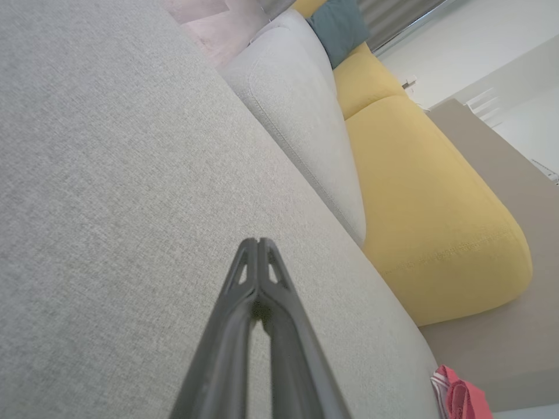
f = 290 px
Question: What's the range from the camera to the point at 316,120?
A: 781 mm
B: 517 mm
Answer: A: 781 mm

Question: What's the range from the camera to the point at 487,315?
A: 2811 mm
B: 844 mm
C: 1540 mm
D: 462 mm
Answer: B: 844 mm

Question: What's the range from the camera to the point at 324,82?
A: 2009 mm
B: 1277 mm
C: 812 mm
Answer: B: 1277 mm

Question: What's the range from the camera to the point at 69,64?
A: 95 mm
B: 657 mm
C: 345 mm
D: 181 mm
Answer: D: 181 mm

